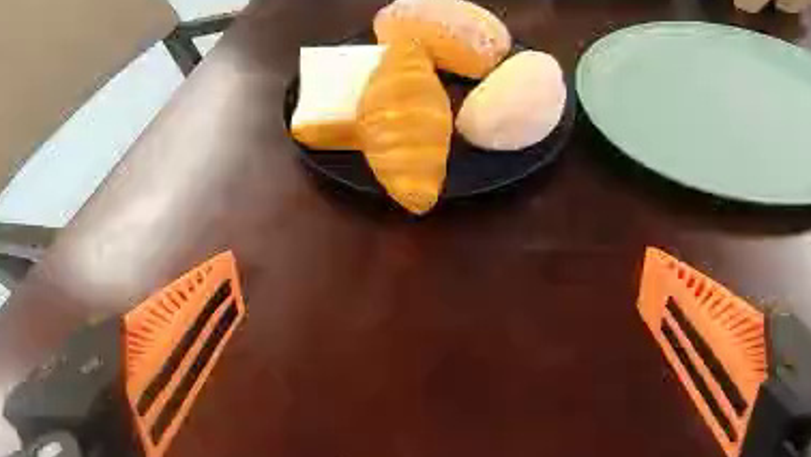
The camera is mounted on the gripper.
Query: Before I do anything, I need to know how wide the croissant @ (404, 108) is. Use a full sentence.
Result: The croissant @ (404, 108) has a width of 2.5 inches.
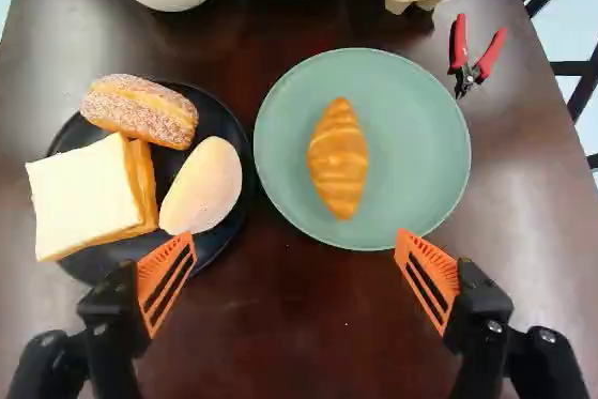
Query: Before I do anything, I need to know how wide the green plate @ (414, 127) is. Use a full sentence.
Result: The green plate @ (414, 127) has a width of 10.1 inches.
